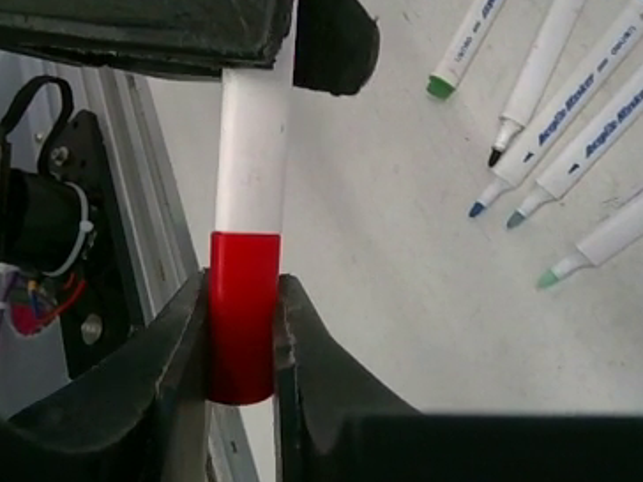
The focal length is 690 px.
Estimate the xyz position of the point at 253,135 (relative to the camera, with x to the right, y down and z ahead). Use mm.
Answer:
(-12, -19, 122)

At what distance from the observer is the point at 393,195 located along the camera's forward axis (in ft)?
1.082

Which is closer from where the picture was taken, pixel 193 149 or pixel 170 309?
pixel 170 309

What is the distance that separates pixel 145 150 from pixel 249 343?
365 millimetres

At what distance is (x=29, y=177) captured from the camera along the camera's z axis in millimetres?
428

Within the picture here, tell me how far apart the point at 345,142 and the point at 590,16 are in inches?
4.99

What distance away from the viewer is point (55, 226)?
0.432 m

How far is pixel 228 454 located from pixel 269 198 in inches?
10.63

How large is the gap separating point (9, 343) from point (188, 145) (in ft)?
0.714

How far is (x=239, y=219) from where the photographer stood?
0.403ft

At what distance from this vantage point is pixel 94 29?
12.0cm

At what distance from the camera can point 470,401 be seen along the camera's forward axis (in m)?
0.285

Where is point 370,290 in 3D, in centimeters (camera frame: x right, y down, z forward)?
(2.2, 2.3, 32.6)

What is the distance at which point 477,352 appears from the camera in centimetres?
28.8

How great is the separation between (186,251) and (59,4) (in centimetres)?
29.8

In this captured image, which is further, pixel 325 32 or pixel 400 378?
pixel 400 378

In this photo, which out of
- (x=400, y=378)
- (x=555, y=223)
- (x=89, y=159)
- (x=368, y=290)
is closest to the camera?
(x=555, y=223)

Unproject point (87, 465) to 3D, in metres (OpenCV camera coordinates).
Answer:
(-0.016, 0.015, 0.047)

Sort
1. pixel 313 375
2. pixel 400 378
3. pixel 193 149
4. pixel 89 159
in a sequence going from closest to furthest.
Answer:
pixel 313 375 < pixel 400 378 < pixel 193 149 < pixel 89 159

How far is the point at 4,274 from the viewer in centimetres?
53.3

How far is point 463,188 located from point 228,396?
0.205m

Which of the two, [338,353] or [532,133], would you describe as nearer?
[338,353]

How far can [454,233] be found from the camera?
306 mm
